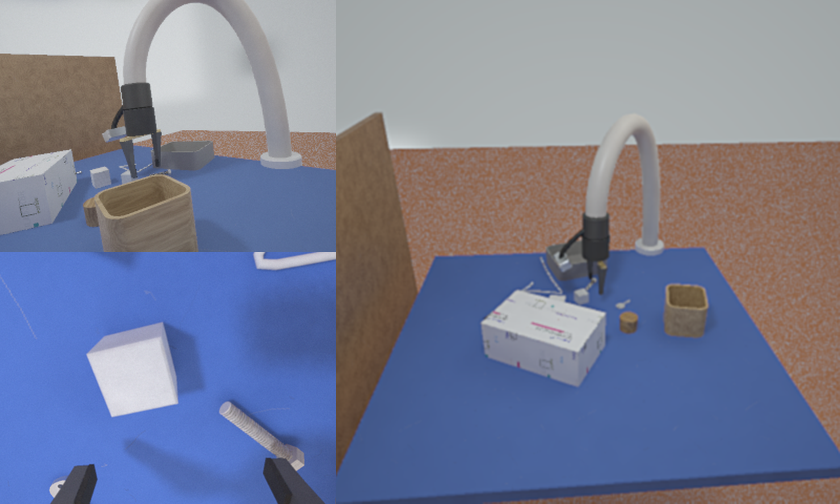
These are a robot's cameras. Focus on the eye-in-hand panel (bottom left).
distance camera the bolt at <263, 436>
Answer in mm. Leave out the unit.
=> 121
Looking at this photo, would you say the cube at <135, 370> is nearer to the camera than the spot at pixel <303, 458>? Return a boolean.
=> true
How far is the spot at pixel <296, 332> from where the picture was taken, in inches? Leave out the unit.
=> 4.3
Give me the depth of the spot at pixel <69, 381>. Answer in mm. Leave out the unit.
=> 119
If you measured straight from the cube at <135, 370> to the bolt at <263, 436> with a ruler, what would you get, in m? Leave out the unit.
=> 0.079
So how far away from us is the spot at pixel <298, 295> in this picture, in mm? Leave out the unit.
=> 102
